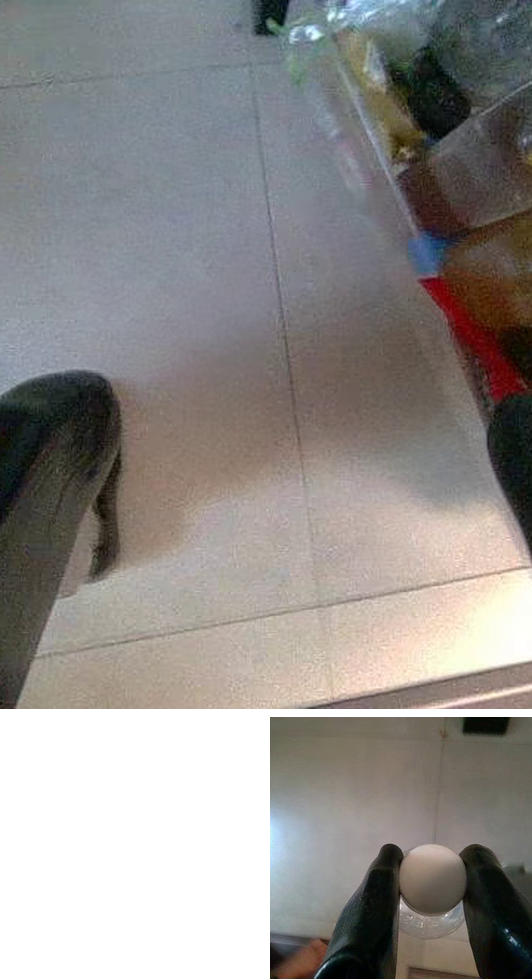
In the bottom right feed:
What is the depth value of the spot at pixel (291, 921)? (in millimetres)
783 mm
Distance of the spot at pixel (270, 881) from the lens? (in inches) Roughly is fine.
31 in
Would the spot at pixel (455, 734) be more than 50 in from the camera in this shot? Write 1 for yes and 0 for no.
0
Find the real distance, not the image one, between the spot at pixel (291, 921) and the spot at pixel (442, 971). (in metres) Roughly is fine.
0.53 m
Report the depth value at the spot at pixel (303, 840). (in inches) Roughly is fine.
29 in
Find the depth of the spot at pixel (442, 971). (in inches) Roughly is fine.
27 in
